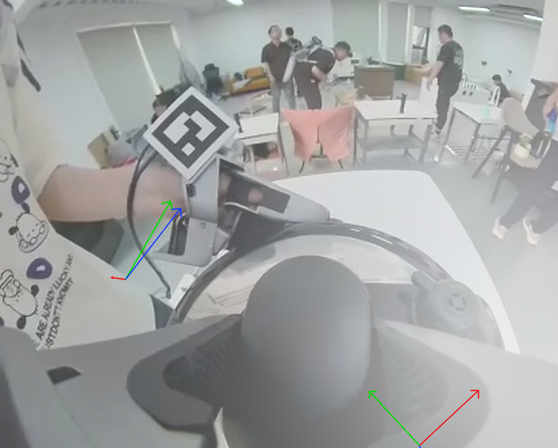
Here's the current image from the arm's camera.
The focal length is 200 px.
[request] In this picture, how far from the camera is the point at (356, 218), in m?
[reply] 0.486
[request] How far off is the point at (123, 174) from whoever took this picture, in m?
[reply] 0.220
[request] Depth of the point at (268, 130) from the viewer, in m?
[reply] 1.676
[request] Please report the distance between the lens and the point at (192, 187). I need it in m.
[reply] 0.193
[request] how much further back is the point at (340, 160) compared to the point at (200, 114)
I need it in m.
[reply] 2.106
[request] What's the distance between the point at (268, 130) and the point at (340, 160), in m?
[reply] 1.023
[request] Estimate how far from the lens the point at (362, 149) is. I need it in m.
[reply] 1.790
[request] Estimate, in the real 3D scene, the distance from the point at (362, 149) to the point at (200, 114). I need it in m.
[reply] 1.929
